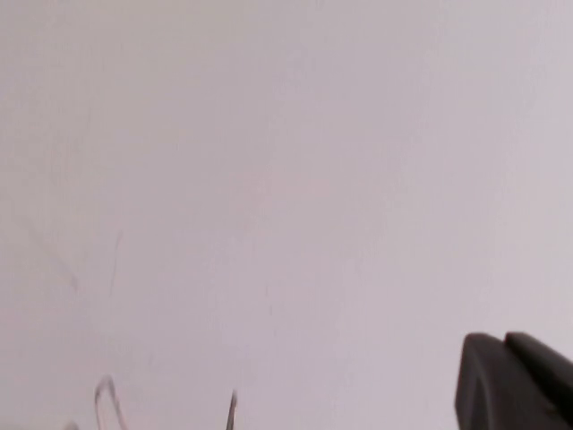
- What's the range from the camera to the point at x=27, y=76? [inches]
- Roughly 20.0 in.
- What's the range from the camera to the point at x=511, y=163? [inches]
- Roughly 21.7 in.
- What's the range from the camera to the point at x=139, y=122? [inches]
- Roughly 20.6 in.
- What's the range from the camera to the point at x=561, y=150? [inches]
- Roughly 21.6 in.
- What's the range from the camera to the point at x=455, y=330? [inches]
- Roughly 23.2 in.
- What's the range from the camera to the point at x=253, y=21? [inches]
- Roughly 19.9 in.
